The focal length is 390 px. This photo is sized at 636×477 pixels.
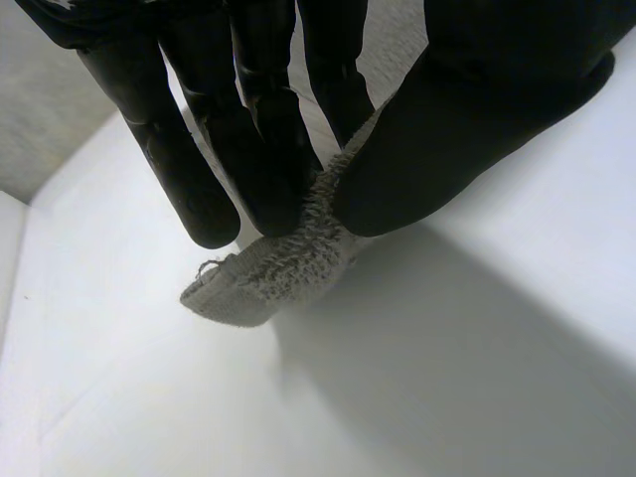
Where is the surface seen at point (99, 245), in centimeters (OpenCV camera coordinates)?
(-21.1, 0.4, 37.3)

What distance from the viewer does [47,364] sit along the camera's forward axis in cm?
30.9

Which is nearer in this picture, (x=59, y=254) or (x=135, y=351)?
(x=135, y=351)

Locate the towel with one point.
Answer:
(273, 272)

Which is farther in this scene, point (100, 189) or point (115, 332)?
point (100, 189)

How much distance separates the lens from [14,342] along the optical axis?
368mm

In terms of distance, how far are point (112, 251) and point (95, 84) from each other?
16.48 inches

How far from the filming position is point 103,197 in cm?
44.2

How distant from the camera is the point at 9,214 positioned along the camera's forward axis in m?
0.58

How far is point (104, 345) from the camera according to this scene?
0.27 m

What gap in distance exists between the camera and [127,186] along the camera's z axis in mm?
416

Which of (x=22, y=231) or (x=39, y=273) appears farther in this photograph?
(x=22, y=231)

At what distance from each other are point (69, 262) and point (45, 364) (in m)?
0.12

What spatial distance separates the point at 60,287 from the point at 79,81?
1.317 ft

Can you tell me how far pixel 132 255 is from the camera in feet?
1.05

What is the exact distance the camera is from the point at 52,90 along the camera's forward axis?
0.60m

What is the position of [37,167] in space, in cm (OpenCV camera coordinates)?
(-46.6, -12.3, 63.9)

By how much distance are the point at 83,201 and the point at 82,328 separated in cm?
23.3
